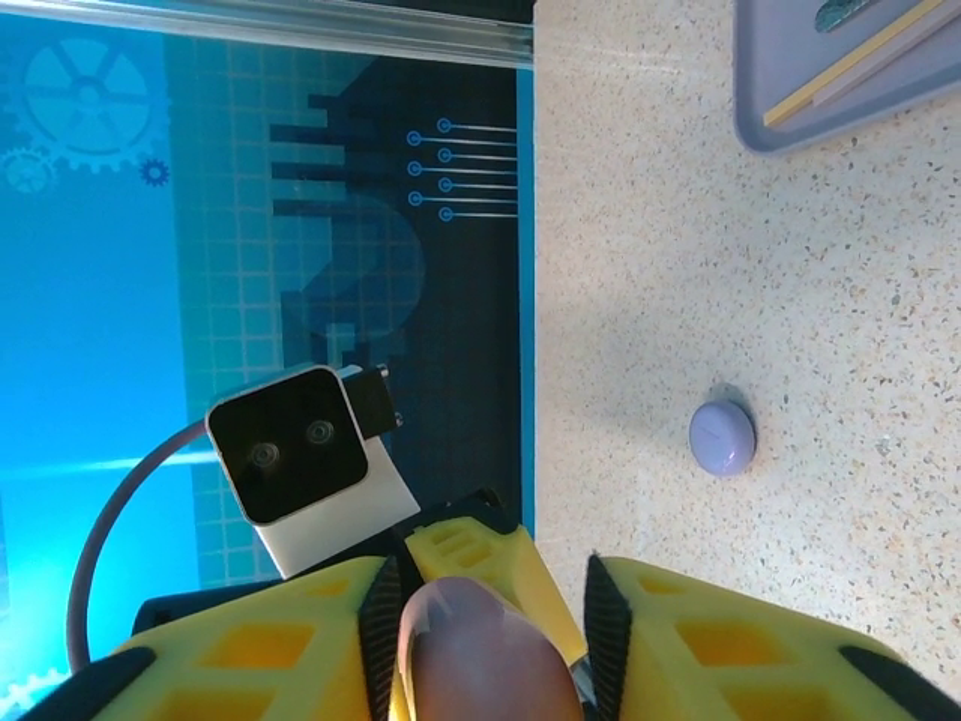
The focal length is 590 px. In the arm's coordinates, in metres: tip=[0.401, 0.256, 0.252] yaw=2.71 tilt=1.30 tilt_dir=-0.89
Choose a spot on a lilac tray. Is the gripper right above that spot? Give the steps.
Lilac tray: at (778, 45)
Spot straight below the gripper: (491, 584)
Error right in the image ≈ -0.185 m, after correcting for the viewing angle (in raw pixels, the point is right of the landing spot)
Error up in the image ≈ 0.210 m
Image right, in the arm's axes = (cos(yaw), sin(yaw)) = (cos(2.71), sin(2.71)) = (-0.908, 0.418)
Image up, in the arm's axes = (-sin(yaw), cos(yaw)) = (-0.418, -0.908)
Move = error right · image right + error up · image up = -0.185 · (-0.908, 0.418) + 0.210 · (-0.418, -0.908) = (0.080, -0.268) m
Target = tip + move = (0.401, 0.256) + (0.080, -0.268) = (0.481, -0.012) m
Length of the move = √(0.080² + (-0.268)²) = 0.280 m
Lined up (within 0.02 m)? 0.280 ≥ 0.02, so no
